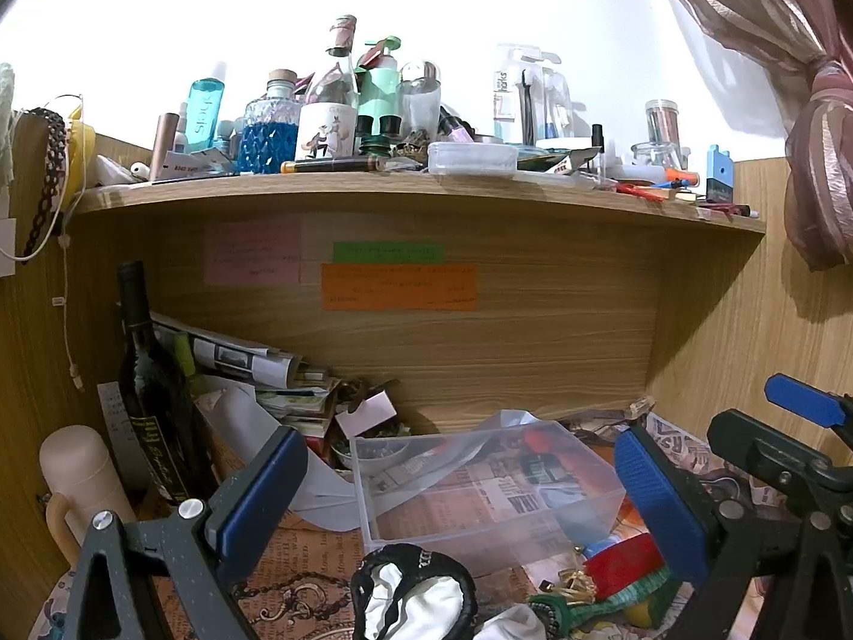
Operator: the orange note at [348, 287] broader than 0.03 meters
Robot: Yep
Operator: Before I go further, how long is the orange note at [348, 287]?
Robot: 0.210 meters
Operator: What distance separates the white cloth at [432, 605] from the orange note at [348, 287]?
Robot: 0.390 meters
Operator: Between the white cloth at [432, 605] and the orange note at [348, 287], which is further from where the shot was taken?
Robot: The orange note
